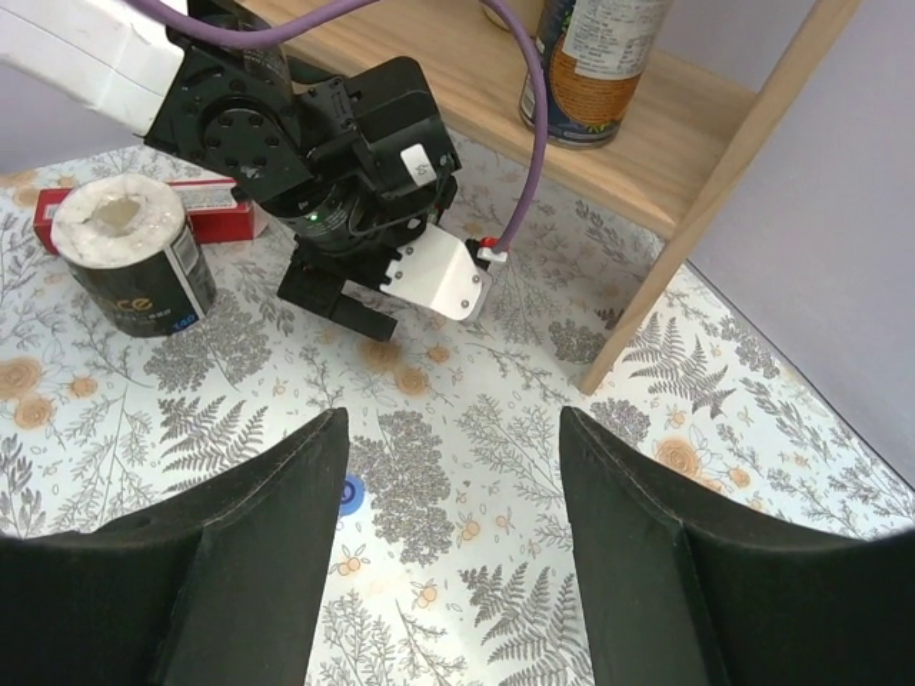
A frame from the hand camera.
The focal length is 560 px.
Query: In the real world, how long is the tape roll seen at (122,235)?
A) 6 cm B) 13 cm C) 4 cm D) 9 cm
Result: B)
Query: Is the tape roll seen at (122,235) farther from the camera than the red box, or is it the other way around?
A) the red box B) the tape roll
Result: A)
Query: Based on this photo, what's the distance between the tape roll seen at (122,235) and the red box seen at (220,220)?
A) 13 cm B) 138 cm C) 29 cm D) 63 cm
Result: A)
